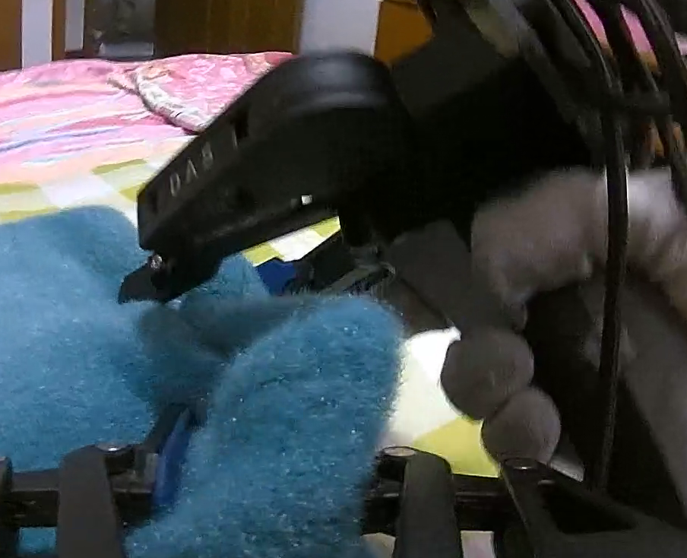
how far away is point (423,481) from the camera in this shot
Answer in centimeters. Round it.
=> Looks like 9 cm.
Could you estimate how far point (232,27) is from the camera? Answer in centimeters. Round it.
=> Its depth is about 274 cm.
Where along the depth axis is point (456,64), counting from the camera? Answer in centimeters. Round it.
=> The depth is 12 cm.
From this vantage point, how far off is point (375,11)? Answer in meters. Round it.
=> It's roughly 2.19 m from the lens.
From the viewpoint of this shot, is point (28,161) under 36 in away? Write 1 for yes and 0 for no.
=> 1
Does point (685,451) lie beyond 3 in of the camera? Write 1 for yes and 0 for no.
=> 1
